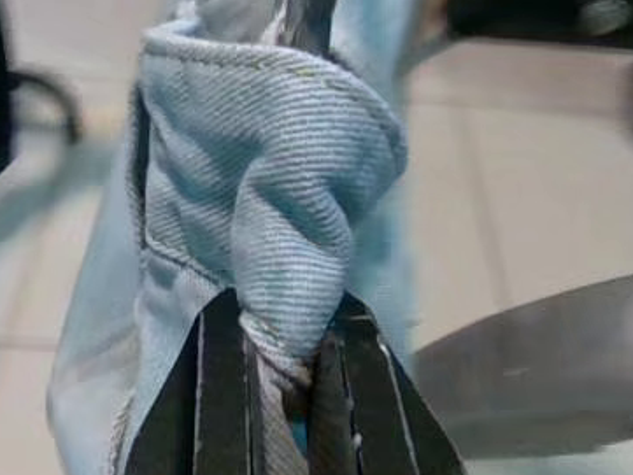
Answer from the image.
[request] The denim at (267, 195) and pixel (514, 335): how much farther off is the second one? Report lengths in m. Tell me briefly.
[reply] In this image, pixel (514, 335) is behind the denim at (267, 195) by roughly 0.358 metres.
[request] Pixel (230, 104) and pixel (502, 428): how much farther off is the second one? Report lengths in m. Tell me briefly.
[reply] In this image, pixel (502, 428) is behind pixel (230, 104) by roughly 0.360 metres.
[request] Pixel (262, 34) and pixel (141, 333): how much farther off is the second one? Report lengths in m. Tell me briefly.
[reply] In this image, pixel (141, 333) is behind pixel (262, 34) by roughly 0.027 metres.
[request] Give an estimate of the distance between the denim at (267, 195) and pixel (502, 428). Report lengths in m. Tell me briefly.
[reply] Measured point to point, the denim at (267, 195) and pixel (502, 428) are 0.404 metres apart.
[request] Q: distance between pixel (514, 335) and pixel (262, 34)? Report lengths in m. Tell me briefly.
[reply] The straight-line distance between pixel (514, 335) and pixel (262, 34) is 0.376 metres.
